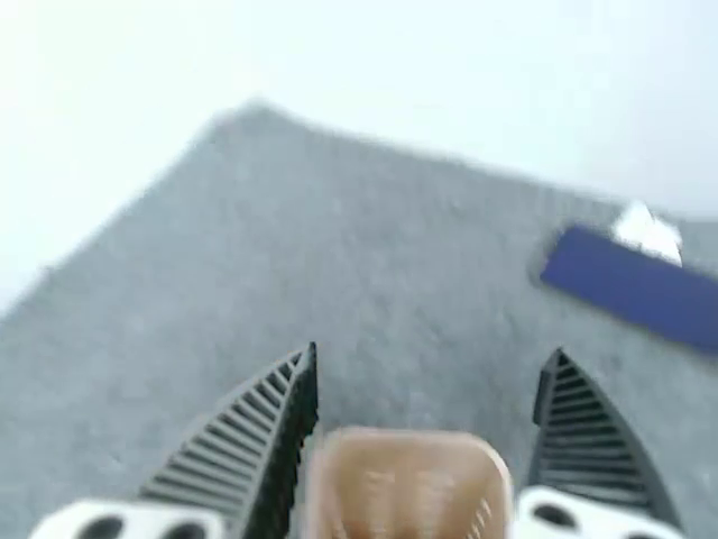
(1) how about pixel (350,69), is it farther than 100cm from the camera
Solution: no
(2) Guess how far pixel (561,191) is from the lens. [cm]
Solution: 54.7cm
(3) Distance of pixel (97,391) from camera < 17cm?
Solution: no
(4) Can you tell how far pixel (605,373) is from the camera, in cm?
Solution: 39.9cm
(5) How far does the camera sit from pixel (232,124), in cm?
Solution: 67.5cm
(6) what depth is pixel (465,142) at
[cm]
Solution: 55.1cm
